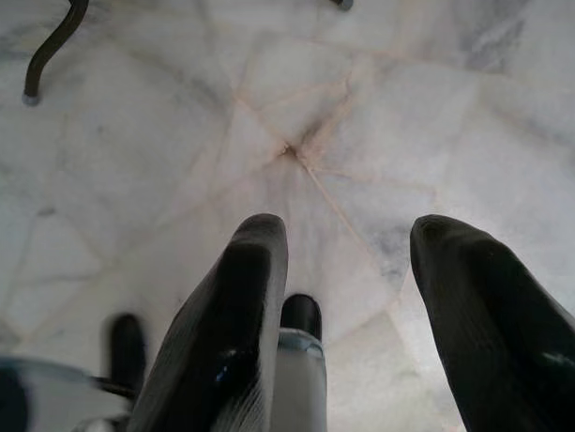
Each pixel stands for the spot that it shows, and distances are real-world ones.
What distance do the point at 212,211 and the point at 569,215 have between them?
62.0 cm

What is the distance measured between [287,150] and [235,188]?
11.6cm

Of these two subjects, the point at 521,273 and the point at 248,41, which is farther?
the point at 248,41

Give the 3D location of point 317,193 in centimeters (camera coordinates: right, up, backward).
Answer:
(5.3, 3.9, -67.0)

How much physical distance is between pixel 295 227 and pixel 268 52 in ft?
1.127

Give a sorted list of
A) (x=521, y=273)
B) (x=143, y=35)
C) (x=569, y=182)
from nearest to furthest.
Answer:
(x=521, y=273) < (x=569, y=182) < (x=143, y=35)

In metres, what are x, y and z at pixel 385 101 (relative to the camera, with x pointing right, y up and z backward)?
(0.180, 0.209, -0.682)

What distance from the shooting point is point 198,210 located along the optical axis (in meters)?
0.683

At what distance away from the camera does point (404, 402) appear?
0.615 m

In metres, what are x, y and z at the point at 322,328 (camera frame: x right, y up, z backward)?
(0.059, -0.190, -0.639)

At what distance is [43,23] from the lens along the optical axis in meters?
0.863

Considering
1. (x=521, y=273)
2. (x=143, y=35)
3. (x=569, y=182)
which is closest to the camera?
(x=521, y=273)

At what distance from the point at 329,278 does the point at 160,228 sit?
0.316 m

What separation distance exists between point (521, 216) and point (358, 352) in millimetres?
363

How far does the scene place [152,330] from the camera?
66.1cm

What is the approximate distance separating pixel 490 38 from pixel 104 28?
31.99 inches

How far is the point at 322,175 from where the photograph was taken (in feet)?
2.210

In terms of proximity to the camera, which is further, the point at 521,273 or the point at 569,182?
the point at 569,182

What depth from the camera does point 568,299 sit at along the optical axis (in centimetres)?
61.6

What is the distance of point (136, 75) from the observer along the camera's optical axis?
78.4 centimetres

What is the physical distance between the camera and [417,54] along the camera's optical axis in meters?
0.690

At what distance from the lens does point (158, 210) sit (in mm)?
689
